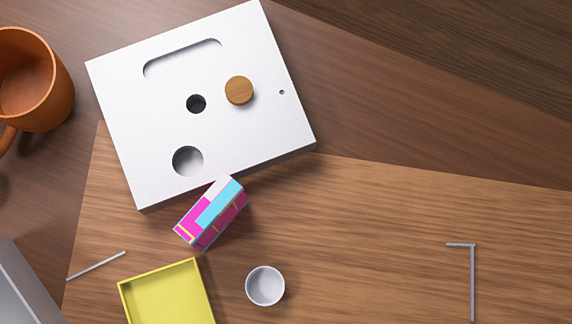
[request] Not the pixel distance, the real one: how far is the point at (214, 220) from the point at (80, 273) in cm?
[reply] around 15 cm
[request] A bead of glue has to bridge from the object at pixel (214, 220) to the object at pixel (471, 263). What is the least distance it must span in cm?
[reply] around 17 cm
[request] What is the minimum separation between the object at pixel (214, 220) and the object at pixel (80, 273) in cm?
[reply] around 5 cm
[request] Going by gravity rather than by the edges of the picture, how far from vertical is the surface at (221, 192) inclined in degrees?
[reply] around 90 degrees
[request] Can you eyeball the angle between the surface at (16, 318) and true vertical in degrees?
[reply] around 90 degrees
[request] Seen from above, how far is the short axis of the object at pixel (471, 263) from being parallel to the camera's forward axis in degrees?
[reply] around 88 degrees
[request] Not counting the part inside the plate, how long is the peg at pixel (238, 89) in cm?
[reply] around 1 cm
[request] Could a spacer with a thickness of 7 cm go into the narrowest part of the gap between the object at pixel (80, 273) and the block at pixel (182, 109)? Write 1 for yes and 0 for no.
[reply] 0
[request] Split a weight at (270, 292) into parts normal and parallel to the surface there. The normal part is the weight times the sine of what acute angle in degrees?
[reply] around 90 degrees
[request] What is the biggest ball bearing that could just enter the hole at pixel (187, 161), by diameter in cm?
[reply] around 3 cm
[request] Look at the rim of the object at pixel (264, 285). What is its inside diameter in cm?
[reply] around 3 cm
